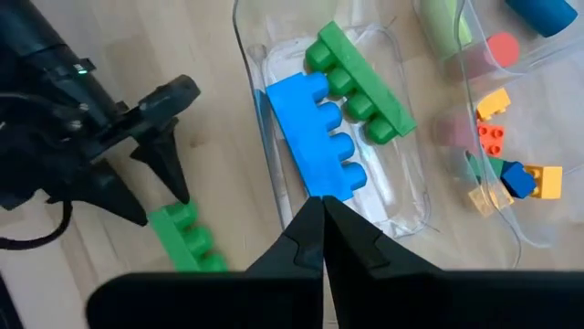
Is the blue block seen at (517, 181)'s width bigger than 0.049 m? No
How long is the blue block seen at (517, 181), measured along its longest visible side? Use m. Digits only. 0.033
